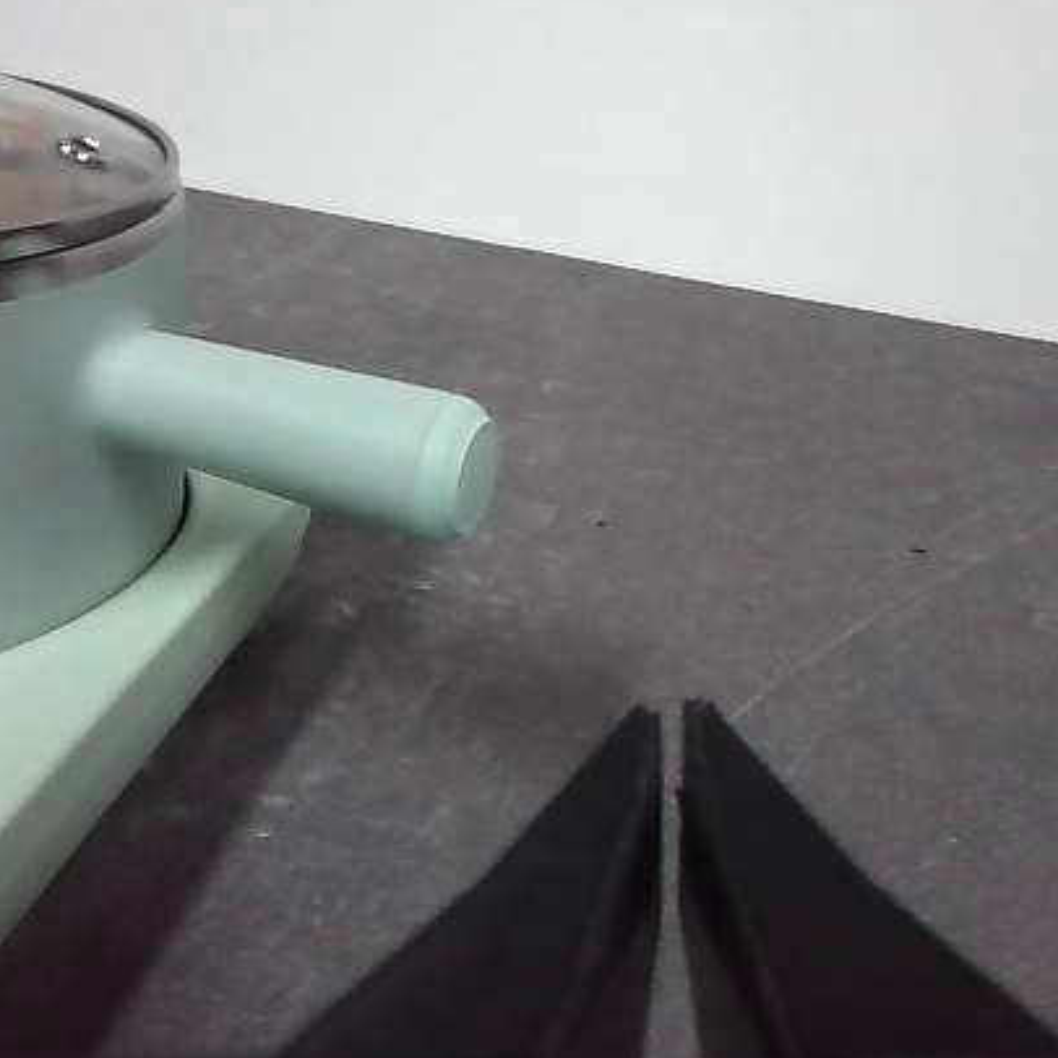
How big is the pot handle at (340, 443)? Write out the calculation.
Real size ~ 8.6 cm
Edges: (84, 386), (494, 477)
Size in pixels = sqrt((494 - 84)**2 + (477 - 386)**2) = 420 px
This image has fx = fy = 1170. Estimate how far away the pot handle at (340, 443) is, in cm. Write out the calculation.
Distance = focal length * real size / size in pixels = 1170 * 8.6 / 420 = 24.0 cm
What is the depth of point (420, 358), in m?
0.562
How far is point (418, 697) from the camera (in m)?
0.345
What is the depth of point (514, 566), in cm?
41.4
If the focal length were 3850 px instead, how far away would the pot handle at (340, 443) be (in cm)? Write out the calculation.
Distance = focal length * real size / size in pixels = 3850 * 8.6 / 420 = 78.8 cm
